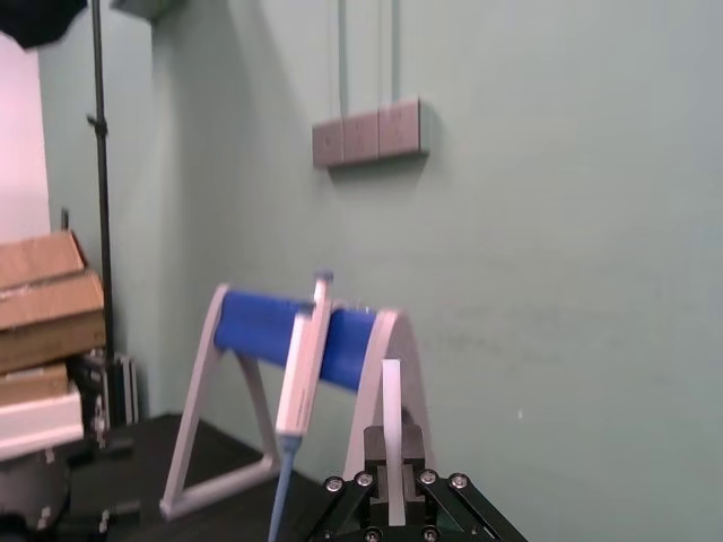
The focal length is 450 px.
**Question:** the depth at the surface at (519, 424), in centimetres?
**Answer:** 70.4 centimetres

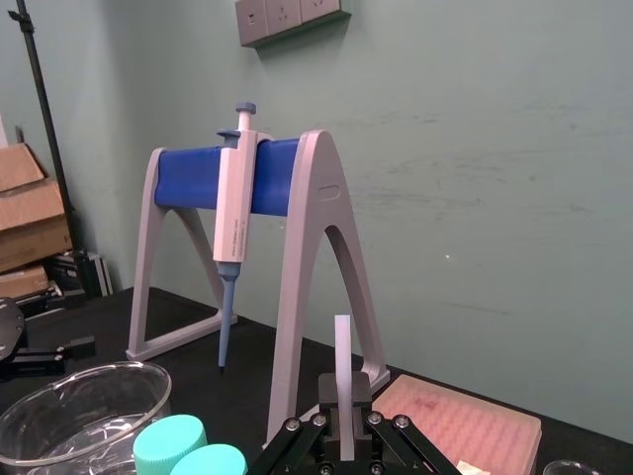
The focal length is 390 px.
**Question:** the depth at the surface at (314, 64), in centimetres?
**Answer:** 75.9 centimetres

